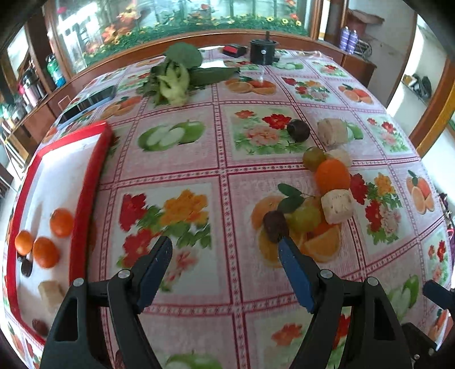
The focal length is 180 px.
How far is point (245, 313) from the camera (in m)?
0.11
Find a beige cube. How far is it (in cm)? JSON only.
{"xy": [336, 210], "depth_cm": 12.2}
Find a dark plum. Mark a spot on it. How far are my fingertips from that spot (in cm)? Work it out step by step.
Where the fingertips would meet: pixel (225, 237), depth ≈ 13.1 cm
Dark plum: pixel (275, 225), depth ≈ 12.8 cm
Ahead = object depth − fingertip depth = 12.8 − 13.1 = -0.3 cm
Right of the fingertips ≈ 3.8 cm
Down from the fingertips ≈ -0.9 cm
Straight-line distance = √(ahead² + right² + down²) = √((-0.3)² + 3.8² + (-0.9)²) = 3.9 cm
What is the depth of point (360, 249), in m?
0.12
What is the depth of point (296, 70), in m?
0.31
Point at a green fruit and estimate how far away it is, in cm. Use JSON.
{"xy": [306, 217], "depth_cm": 12.8}
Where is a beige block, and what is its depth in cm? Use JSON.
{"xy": [332, 131], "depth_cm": 16.0}
